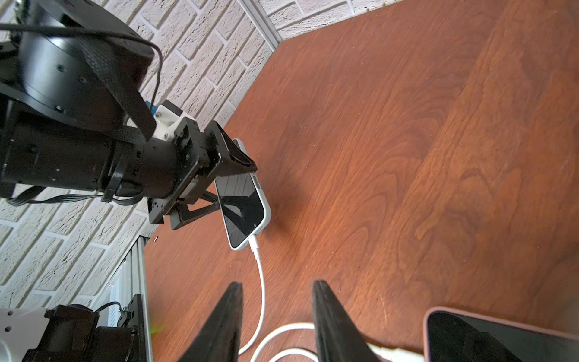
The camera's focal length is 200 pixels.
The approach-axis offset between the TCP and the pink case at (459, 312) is 2.8 centimetres.
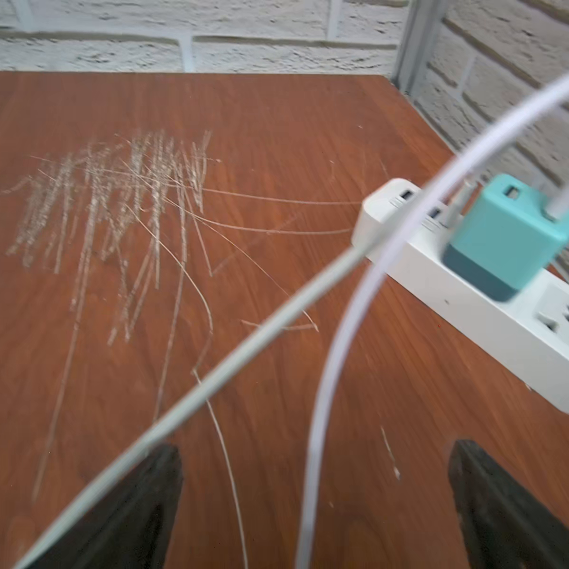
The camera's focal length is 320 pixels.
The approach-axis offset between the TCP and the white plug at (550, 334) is 7.5 centimetres.
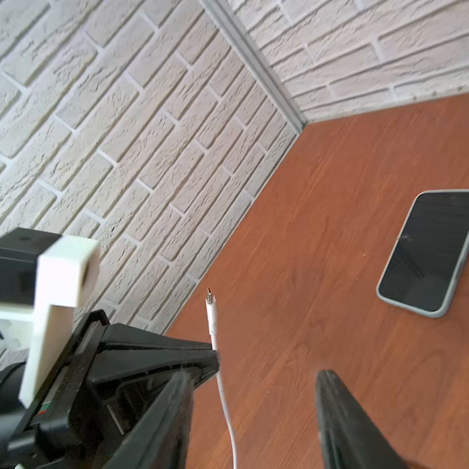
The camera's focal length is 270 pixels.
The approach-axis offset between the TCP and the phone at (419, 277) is 19.3 centimetres.
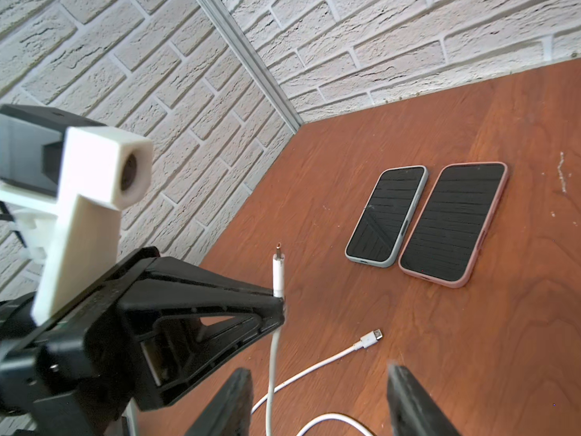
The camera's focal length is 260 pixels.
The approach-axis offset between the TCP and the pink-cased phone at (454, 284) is 14.9 centimetres.
